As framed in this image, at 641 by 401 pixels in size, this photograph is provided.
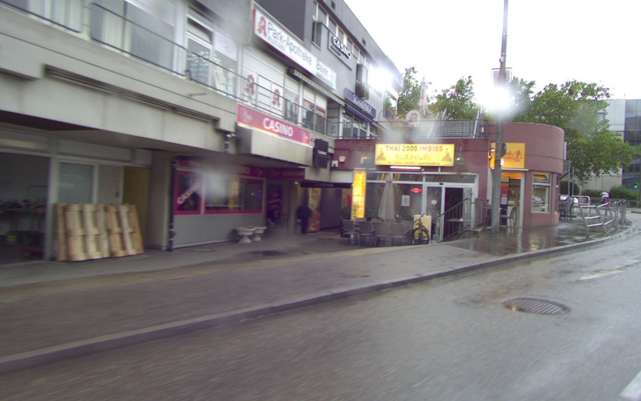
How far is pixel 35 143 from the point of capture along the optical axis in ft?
28.1

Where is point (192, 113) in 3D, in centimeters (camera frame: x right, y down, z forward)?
(-294, -191, 957)

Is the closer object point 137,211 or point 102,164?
point 102,164

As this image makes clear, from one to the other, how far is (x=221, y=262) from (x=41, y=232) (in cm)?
391

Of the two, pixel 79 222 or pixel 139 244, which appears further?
pixel 139 244

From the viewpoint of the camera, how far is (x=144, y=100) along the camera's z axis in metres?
8.28

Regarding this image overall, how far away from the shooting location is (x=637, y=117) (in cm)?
6254

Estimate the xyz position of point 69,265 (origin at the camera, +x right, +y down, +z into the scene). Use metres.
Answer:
(-5.14, 1.28, 8.62)

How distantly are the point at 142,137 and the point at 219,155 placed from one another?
3199mm

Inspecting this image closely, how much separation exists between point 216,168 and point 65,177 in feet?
15.4

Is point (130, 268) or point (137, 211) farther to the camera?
point (137, 211)

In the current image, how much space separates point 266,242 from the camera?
14.3 m

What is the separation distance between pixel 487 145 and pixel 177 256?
36.4 feet

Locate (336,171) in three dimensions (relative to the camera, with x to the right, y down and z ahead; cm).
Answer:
(65, -118, 1747)

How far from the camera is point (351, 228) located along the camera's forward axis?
14.8 m

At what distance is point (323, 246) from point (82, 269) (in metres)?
7.68

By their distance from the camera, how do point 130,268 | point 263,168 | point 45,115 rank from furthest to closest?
point 263,168
point 130,268
point 45,115

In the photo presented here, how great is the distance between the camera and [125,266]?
908 cm

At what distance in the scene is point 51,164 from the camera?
350 inches

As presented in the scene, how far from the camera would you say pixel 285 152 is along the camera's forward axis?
41.9ft

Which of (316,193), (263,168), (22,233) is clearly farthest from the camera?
(316,193)

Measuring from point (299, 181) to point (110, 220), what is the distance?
963 cm

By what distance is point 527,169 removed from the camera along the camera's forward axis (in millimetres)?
15241
